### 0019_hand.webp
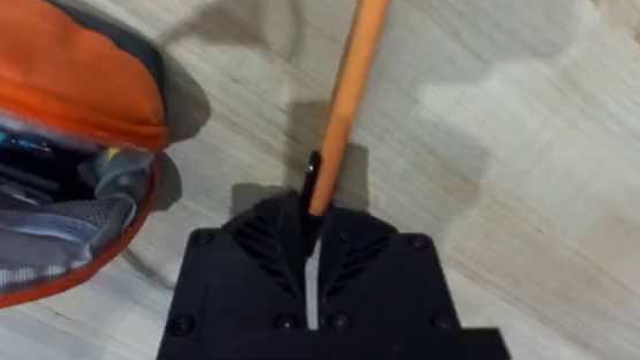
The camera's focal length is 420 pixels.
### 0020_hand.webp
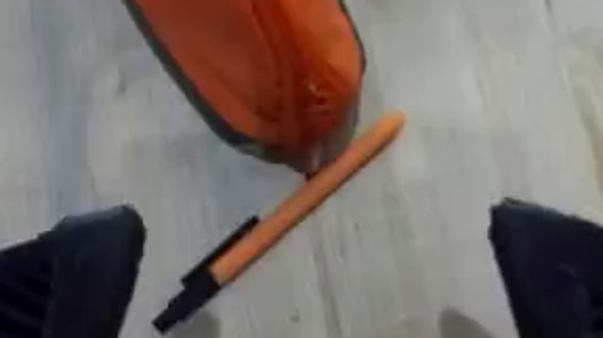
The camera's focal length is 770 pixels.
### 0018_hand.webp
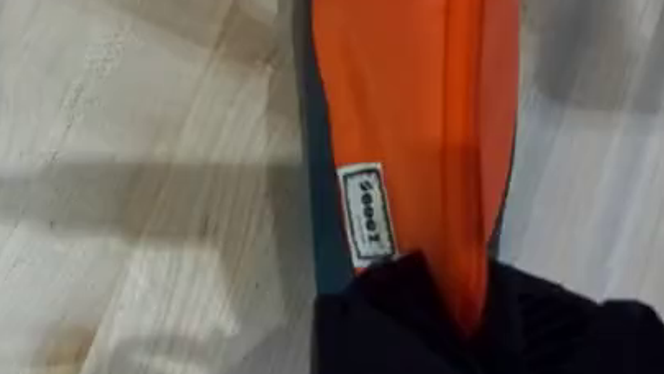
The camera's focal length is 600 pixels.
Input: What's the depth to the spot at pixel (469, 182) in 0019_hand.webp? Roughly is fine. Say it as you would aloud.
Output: Twenty-one centimetres
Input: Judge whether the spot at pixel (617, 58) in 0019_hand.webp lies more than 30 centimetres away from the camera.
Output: No
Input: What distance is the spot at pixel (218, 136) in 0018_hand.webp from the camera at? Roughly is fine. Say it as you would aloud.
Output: Twenty-five centimetres
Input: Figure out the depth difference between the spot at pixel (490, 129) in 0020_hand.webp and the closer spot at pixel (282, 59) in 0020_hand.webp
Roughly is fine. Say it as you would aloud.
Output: Seven centimetres
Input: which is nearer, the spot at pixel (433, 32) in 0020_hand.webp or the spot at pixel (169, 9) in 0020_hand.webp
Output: The spot at pixel (169, 9) in 0020_hand.webp
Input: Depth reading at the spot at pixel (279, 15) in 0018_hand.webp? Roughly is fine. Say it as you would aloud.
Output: Twenty-six centimetres
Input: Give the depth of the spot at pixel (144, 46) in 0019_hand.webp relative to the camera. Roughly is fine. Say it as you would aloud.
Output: Eighteen centimetres
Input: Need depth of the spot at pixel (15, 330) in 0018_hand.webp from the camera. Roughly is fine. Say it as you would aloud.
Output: Twenty-two centimetres
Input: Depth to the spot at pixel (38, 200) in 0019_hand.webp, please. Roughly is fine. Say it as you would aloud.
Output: Seventeen centimetres
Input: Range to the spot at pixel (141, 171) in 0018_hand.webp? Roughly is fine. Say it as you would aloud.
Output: Twenty-four centimetres
